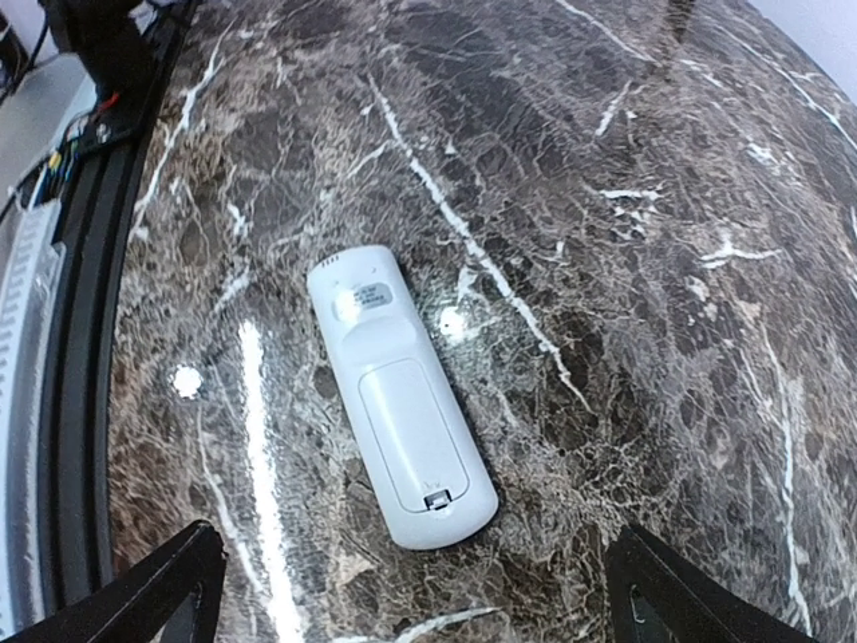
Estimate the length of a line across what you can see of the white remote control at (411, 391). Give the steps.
Real size ≈ 4.4 cm
Endpoints: (349, 417), (446, 377)
Size in pixels = √((446 - 349)² + (417 - 377)²) = 105 px
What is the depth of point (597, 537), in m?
0.172
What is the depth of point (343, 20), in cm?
36.0
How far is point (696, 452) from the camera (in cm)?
18.3
